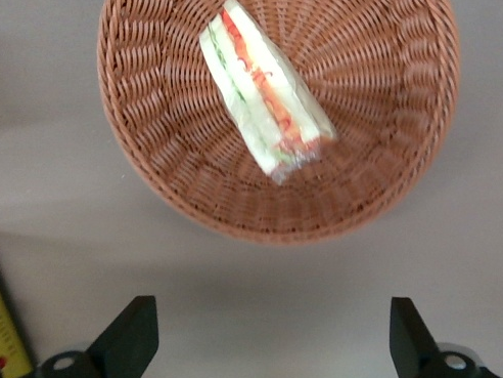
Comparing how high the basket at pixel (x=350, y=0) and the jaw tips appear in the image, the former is higher.
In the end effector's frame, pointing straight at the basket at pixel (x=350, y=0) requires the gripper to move up.
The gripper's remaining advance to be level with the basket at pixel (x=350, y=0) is 20.9 centimetres.
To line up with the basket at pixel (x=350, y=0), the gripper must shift right.
